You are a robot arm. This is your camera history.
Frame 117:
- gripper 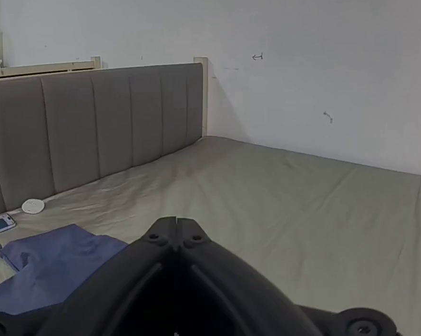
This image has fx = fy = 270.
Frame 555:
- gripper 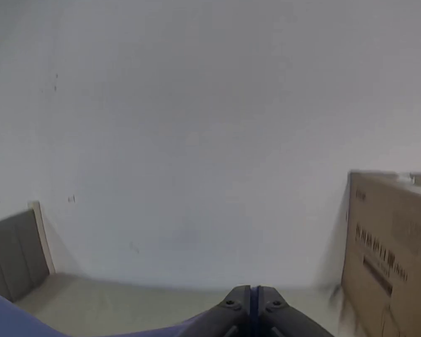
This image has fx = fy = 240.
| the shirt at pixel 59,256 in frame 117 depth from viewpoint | 48 centimeters. |
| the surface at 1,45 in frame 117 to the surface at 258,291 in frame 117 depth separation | 259 centimeters. |
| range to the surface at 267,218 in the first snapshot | 69 centimeters. |
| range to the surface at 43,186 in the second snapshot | 109 centimeters. |
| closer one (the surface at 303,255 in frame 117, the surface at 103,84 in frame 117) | The surface at 303,255 in frame 117. |
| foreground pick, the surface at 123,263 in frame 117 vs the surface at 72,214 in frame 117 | The surface at 123,263 in frame 117. |
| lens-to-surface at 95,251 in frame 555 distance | 106 centimeters. |
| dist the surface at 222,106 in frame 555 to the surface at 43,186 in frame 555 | 101 centimeters. |
